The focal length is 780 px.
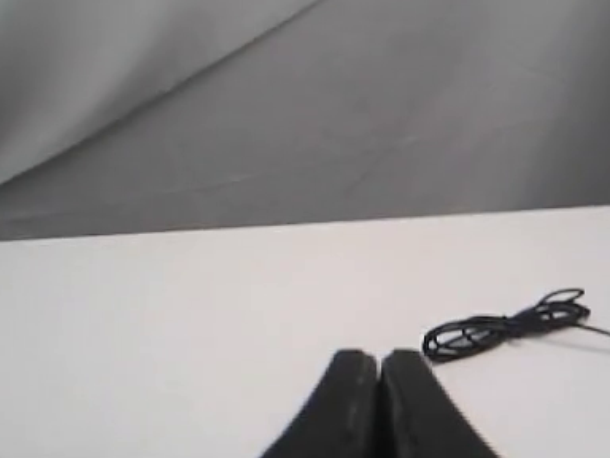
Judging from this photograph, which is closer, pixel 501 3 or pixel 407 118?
pixel 501 3

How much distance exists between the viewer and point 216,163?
49.46 inches

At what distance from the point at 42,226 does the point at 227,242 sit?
2.490 ft

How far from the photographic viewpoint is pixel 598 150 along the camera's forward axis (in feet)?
3.54

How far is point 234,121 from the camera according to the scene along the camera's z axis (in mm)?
1213

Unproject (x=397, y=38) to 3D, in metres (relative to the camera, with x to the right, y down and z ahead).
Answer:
(0.130, -0.265, 1.085)

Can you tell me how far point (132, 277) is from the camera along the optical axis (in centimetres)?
69.6

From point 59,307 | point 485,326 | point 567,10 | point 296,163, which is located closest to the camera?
point 485,326

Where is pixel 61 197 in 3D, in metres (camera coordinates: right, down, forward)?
(-0.404, -0.052, 1.347)

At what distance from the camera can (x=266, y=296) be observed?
24.47 inches

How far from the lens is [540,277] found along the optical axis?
0.57 m

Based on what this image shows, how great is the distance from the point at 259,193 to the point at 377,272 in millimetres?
666

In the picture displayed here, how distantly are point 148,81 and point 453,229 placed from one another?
0.67 metres

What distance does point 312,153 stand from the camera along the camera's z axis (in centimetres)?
121.2

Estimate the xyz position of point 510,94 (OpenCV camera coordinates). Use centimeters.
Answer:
(28.8, -18.8, 107.8)

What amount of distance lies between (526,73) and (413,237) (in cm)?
49.5

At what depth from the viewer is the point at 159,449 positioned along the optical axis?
479 millimetres

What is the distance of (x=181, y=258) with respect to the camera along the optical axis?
28.01 inches

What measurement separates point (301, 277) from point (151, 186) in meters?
0.72

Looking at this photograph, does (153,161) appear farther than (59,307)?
Yes

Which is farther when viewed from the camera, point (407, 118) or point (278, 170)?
point (278, 170)

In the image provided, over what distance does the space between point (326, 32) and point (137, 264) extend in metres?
0.53

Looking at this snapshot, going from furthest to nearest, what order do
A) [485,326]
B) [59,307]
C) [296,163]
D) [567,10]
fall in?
1. [296,163]
2. [567,10]
3. [59,307]
4. [485,326]
